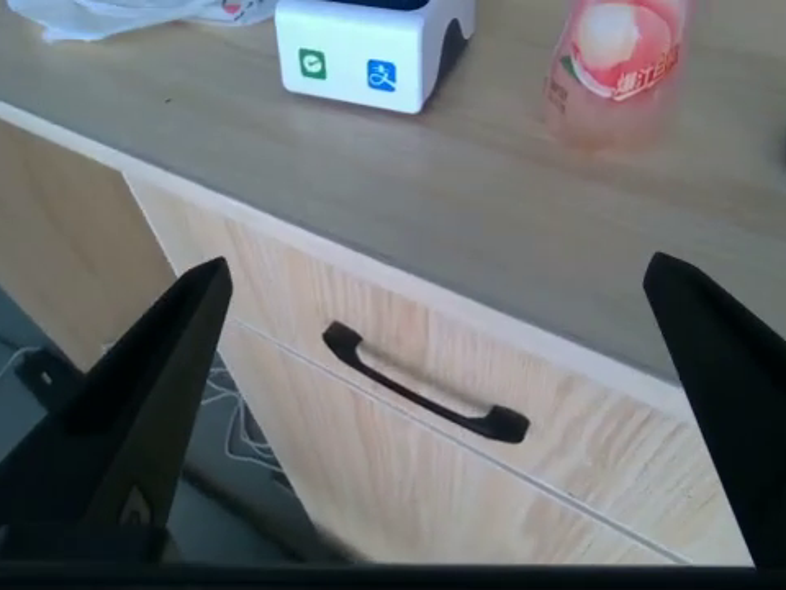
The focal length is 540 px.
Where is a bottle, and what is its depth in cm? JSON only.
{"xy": [618, 56], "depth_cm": 24.8}
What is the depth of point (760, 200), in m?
0.249
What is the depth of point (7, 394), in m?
1.338
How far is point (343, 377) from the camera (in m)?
0.356
